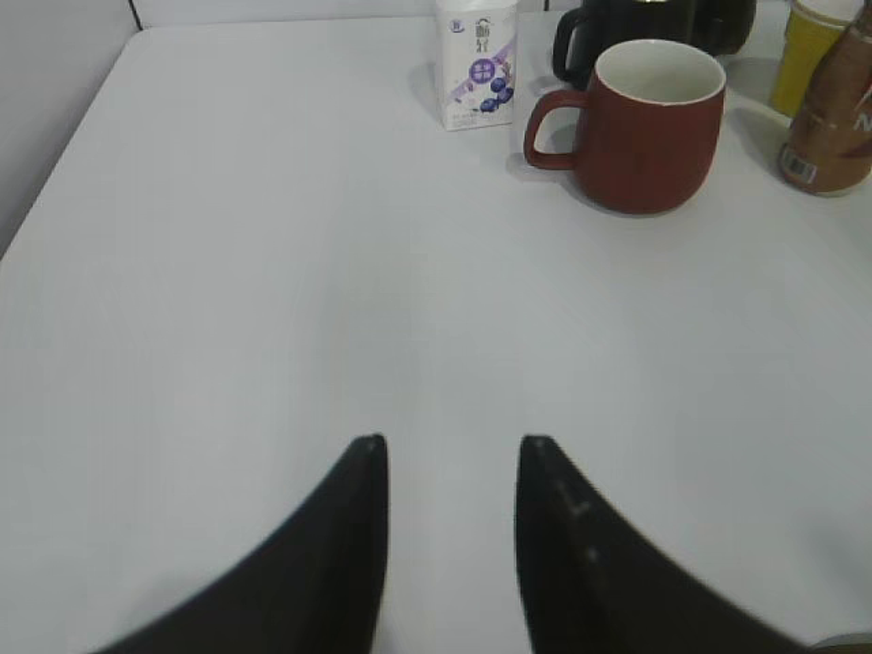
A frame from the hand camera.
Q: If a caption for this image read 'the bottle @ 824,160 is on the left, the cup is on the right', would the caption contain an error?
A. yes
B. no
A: A. yes
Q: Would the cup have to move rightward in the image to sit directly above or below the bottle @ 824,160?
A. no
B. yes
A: B. yes
